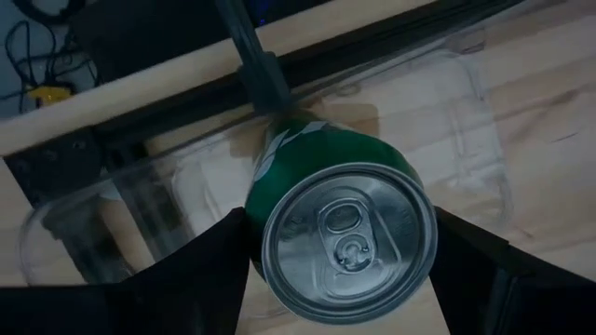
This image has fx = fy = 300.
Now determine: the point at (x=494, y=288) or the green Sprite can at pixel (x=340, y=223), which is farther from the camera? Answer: the green Sprite can at pixel (x=340, y=223)
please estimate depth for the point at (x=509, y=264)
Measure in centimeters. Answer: 6.4 cm
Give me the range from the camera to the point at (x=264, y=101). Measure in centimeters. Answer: 17.5 cm
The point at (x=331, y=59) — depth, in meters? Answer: 0.183 m
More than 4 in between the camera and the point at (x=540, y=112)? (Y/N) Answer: Y
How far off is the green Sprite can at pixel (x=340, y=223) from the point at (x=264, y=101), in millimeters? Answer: 107 mm
